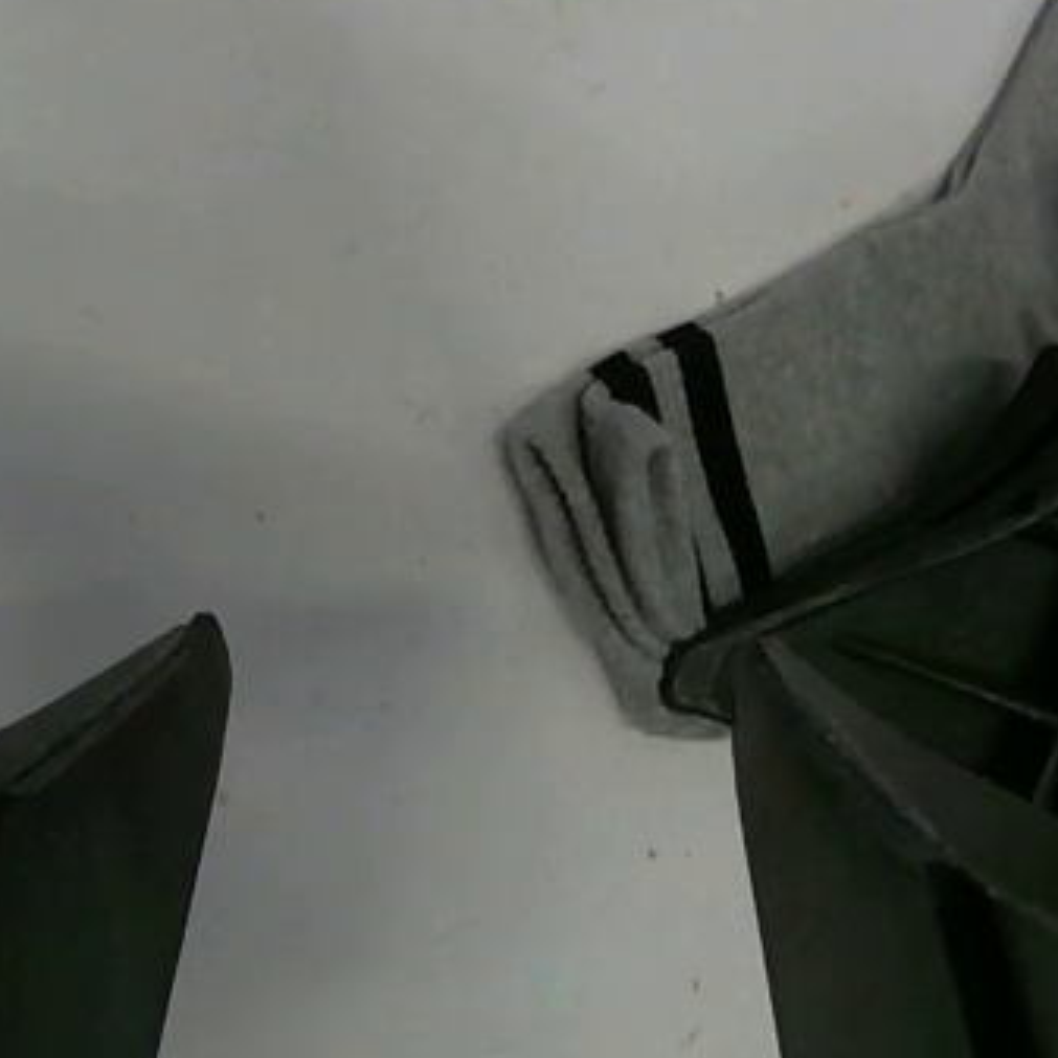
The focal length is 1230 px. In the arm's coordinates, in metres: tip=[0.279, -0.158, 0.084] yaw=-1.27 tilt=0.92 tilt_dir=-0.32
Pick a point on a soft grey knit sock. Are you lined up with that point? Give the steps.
Soft grey knit sock: at (742, 434)
Going straight down, the gripper lands at: (231, 556)
Gap right in the image ≈ 0.110 m
Gap up in the image ≈ 0.015 m
Image right, in the arm's axes = (cos(yaw), sin(yaw)) = (cos(-1.27), sin(-1.27)) = (0.296, -0.955)
Image up, in the arm's axes = (-sin(yaw), cos(yaw)) = (0.955, 0.296)
Move = gap right · image right + gap up · image up = 0.110 · (0.296, -0.955) + 0.015 · (0.955, 0.296) = (0.047, -0.101) m
New position = tip + move = (0.279, -0.158) + (0.047, -0.101) = (0.326, -0.259) m
Distance to move = √(0.047² + (-0.101)²) = 0.111 m
Lined up (within 0.02 m)? 0.111 ≥ 0.02, so no
